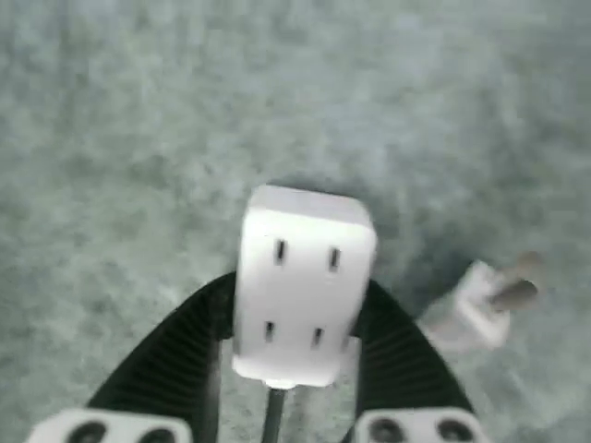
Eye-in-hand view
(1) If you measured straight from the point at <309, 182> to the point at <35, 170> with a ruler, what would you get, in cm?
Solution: 7.2 cm
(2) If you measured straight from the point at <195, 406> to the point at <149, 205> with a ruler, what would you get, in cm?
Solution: 5.5 cm
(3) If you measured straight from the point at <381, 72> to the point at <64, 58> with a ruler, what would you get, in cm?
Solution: 7.1 cm
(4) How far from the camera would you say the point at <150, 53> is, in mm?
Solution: 93 mm
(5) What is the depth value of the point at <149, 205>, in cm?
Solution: 11.4 cm
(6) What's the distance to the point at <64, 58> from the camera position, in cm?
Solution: 9.4 cm
